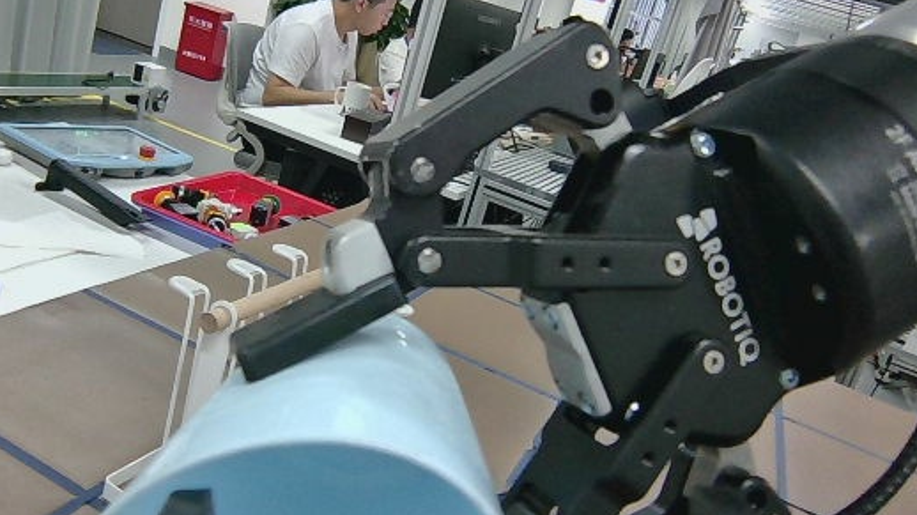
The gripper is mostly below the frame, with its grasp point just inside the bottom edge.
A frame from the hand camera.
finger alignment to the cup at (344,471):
Left: 0.024 m; up: 0.001 m.
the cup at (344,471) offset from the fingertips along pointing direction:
0.015 m.
